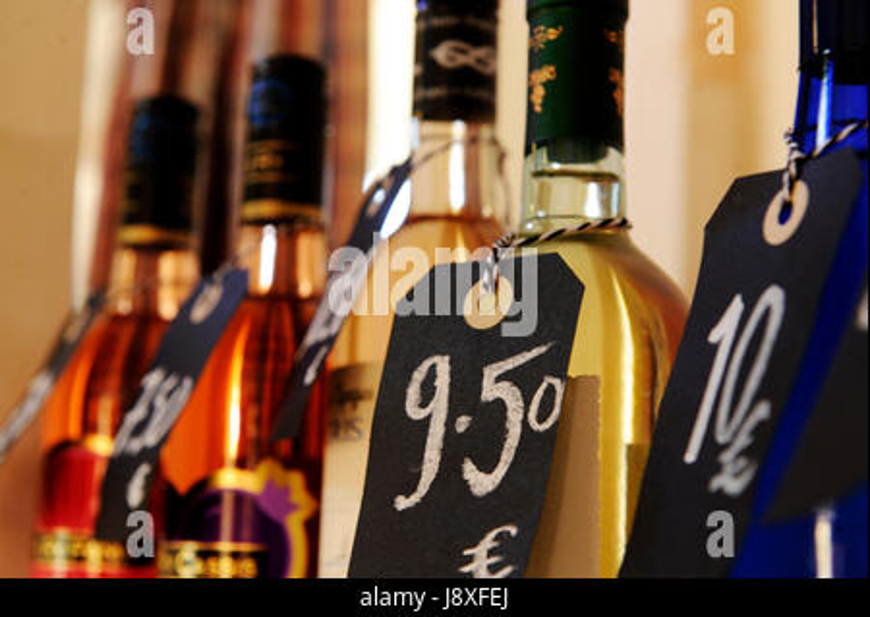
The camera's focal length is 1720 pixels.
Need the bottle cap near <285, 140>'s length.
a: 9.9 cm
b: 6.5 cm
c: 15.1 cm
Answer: b: 6.5 cm
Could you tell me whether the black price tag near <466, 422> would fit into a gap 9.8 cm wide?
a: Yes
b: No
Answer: a: Yes
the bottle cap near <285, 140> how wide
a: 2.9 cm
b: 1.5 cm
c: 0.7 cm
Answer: a: 2.9 cm
